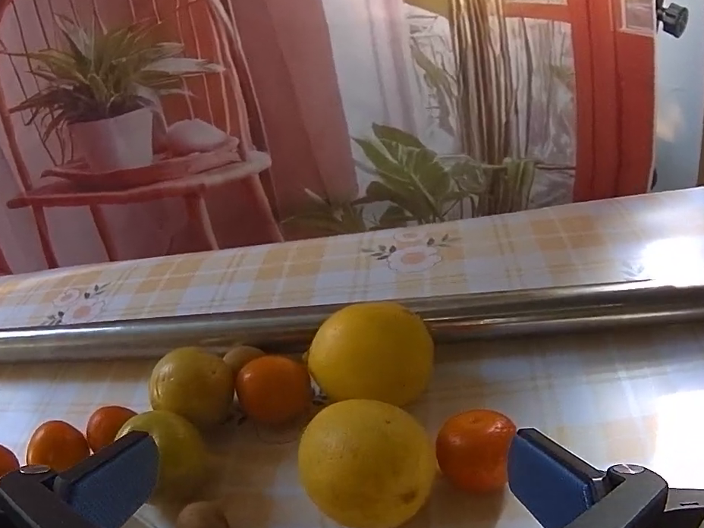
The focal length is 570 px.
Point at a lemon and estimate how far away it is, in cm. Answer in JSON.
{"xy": [365, 454], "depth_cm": 21.4}
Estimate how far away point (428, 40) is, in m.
0.59
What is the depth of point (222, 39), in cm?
63.3
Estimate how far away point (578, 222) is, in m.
0.41
